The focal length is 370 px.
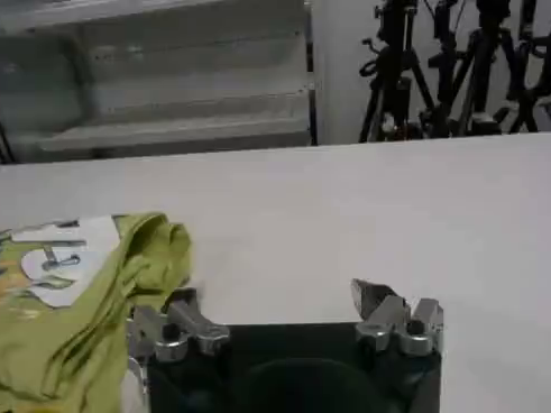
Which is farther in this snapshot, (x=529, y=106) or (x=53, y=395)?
(x=529, y=106)

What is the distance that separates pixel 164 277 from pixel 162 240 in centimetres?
3.4

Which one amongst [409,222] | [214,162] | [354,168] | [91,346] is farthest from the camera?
[214,162]

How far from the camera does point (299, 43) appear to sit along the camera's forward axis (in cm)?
132.1

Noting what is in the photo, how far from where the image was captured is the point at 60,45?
1.363 meters

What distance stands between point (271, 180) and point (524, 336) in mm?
356

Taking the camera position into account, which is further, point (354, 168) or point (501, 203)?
point (354, 168)

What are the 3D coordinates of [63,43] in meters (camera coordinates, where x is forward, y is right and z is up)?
(1.378, -0.791, 0.608)

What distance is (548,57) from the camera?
1161mm

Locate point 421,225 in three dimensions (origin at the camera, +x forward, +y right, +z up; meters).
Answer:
(0.376, 0.147, -0.019)

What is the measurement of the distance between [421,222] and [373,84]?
88.1cm

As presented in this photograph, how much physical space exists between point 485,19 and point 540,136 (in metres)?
0.664

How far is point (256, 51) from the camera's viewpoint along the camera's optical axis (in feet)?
4.432

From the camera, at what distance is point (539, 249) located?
31.8 centimetres

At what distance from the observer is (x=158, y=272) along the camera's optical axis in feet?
1.032

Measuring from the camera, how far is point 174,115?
1322 mm

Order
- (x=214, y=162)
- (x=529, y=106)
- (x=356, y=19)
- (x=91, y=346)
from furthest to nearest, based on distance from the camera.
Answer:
(x=356, y=19)
(x=529, y=106)
(x=214, y=162)
(x=91, y=346)

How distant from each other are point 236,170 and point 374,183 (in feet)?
0.706

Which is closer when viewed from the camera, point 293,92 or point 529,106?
point 529,106

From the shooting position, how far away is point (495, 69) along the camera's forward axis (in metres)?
1.133

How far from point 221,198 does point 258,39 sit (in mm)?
1026

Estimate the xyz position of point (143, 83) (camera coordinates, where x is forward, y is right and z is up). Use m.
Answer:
(1.460, -0.521, 0.482)

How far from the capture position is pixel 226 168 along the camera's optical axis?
593 millimetres
